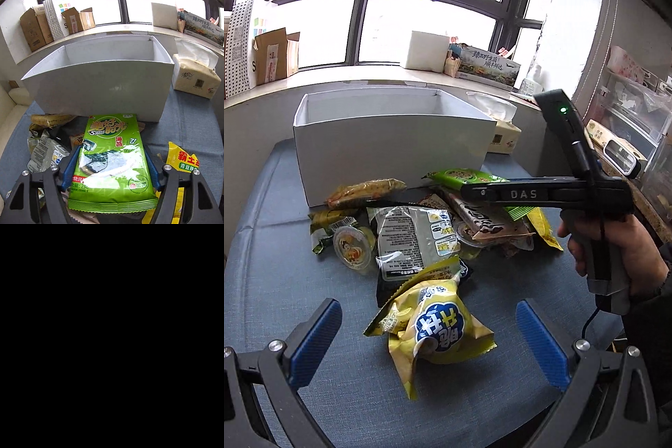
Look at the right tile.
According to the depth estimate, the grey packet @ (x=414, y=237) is 206 millimetres from the camera.
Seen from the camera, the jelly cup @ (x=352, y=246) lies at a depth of 194 millimetres.
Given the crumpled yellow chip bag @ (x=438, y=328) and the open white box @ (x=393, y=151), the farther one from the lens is the open white box.
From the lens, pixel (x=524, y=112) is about 590 millimetres away.
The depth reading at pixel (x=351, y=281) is 195 millimetres.
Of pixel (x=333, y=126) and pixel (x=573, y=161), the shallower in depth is pixel (x=573, y=161).
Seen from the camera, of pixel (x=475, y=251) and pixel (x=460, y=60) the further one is pixel (x=460, y=60).
